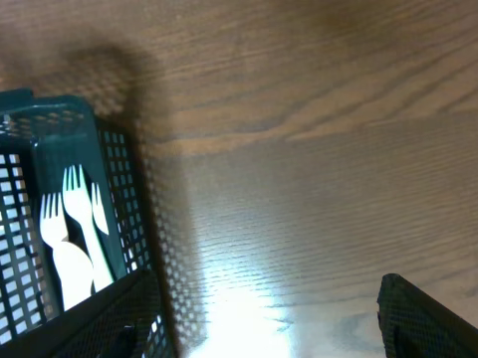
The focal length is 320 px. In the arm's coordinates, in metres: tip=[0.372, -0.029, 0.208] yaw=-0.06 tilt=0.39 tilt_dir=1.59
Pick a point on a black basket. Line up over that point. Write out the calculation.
Black basket: pixel (22, 135)
Where the gripper would land: (274, 204)
Error right in the picture ≈ -0.226 m
Error up in the picture ≈ 0.064 m
Picture right, in the arm's axes = (cos(yaw), sin(yaw)) = (cos(-0.06), sin(-0.06)) = (0.998, -0.060)
Picture up, in the arm's axes = (-sin(yaw), cos(yaw)) = (0.060, 0.998)
Move = error right * picture right + error up * picture up = -0.226 * (0.998, -0.060) + 0.064 * (0.060, 0.998) = (-0.222, 0.077) m
Target = tip + move = (0.372, -0.029) + (-0.222, 0.077) = (0.150, 0.048) m
Length of the move = sqrt((-0.222)^2 + 0.077^2) = 0.235 m
Lined up to begin with (within 0.02 m)? 0.235 >= 0.02, so no
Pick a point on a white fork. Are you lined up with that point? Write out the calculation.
White fork: pixel (77, 203)
Where the gripper would land: (274, 204)
Error right in the picture ≈ -0.188 m
Error up in the picture ≈ 0.001 m
Picture right, in the arm's axes = (cos(yaw), sin(yaw)) = (cos(-0.06), sin(-0.06)) = (0.998, -0.060)
Picture up, in the arm's axes = (-sin(yaw), cos(yaw)) = (0.060, 0.998)
Move = error right * picture right + error up * picture up = -0.188 * (0.998, -0.060) + 0.001 * (0.060, 0.998) = (-0.188, 0.012) m
Target = tip + move = (0.372, -0.029) + (-0.188, 0.012) = (0.184, -0.017) m
Length of the move = sqrt((-0.188)^2 + 0.012^2) = 0.188 m
Lined up (within 0.02 m)? 0.188 >= 0.02, so no
